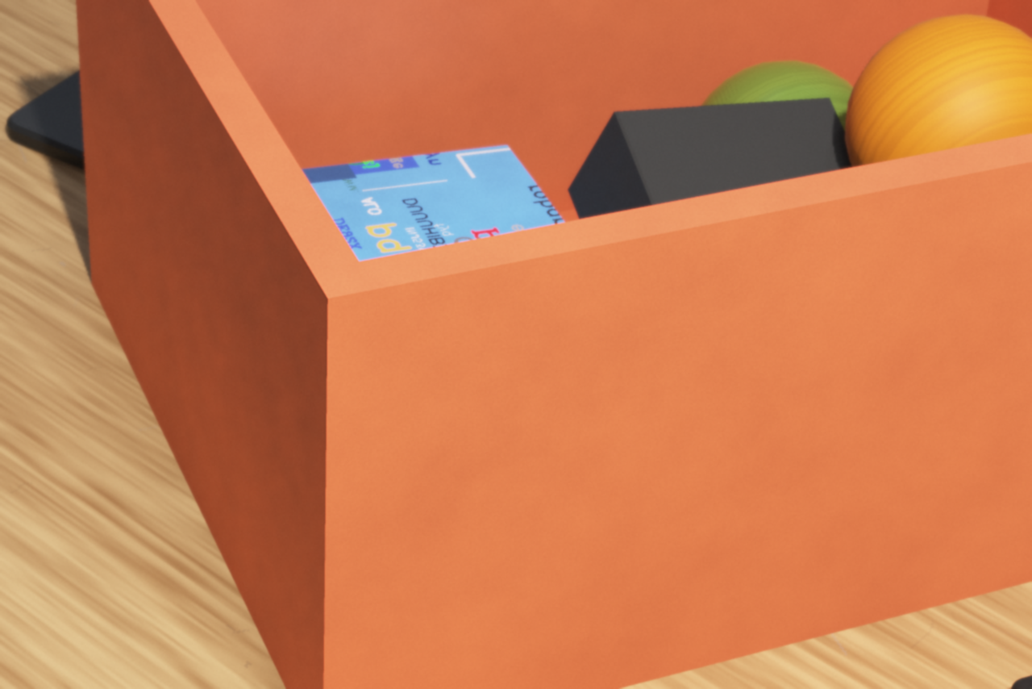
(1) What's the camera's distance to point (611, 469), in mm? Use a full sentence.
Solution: From the viewpoint of this photo, point (611, 469) is 734 mm away.
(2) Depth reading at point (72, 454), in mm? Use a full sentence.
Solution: The distance from the camera to point (72, 454) is 869 mm.
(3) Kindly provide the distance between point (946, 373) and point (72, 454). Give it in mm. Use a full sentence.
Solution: Taking depth into account, point (946, 373) and point (72, 454) are 299 mm apart.
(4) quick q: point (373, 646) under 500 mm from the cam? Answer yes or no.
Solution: no
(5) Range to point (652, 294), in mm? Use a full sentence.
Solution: The range from the camera to point (652, 294) is 701 mm.
